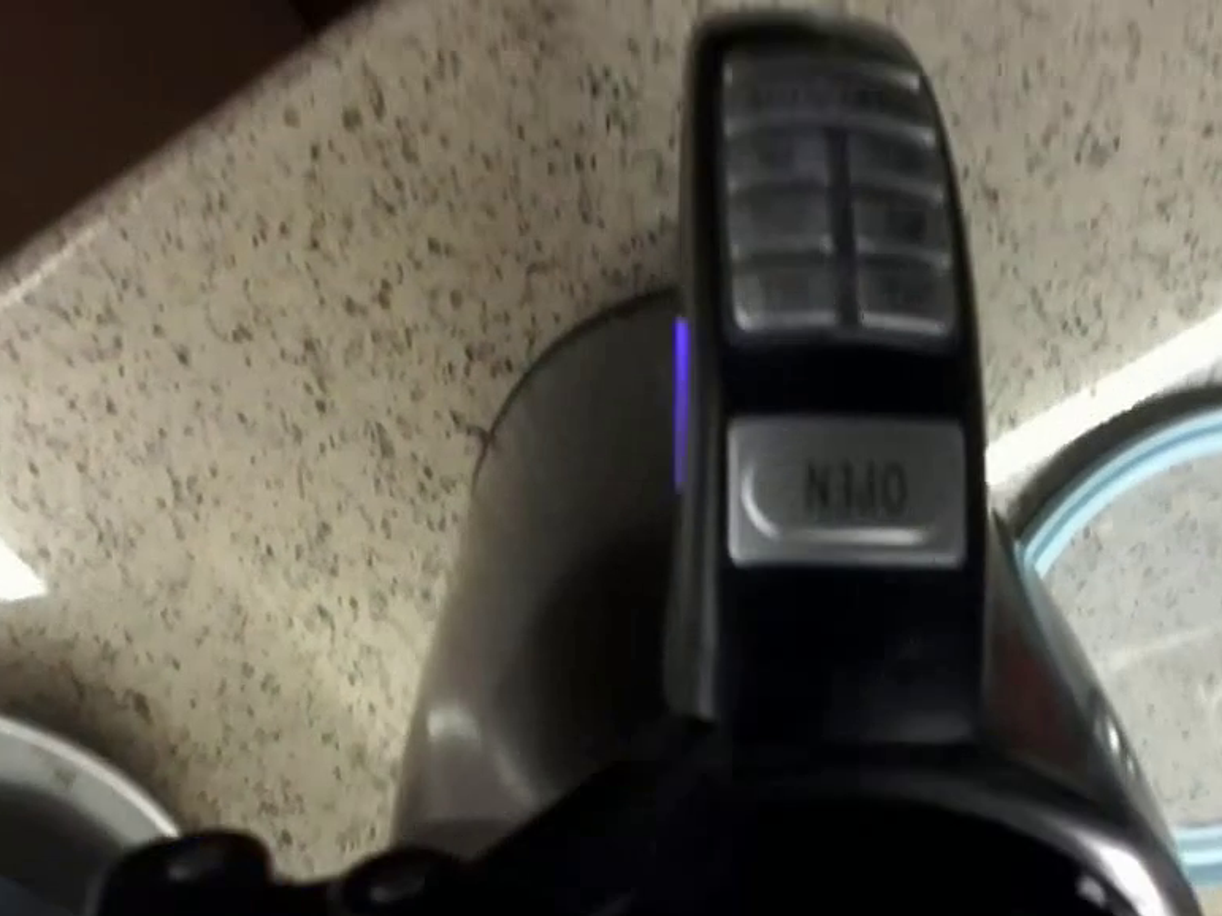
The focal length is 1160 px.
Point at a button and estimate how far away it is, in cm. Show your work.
Position in the image: (845, 485)
Edge pixels: (726, 492), (966, 492)
Apparent size = 966 - 726 = 240 px
True size: about 3.1 cm
Distance from the camera = focal length * true size / apparent size = 1160 * 3.1 / 240 = 15.0 cm
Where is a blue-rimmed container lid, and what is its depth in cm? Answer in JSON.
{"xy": [1162, 541], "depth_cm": 40.1}
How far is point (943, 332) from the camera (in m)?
0.155
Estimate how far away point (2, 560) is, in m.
0.362
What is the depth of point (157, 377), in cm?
34.6
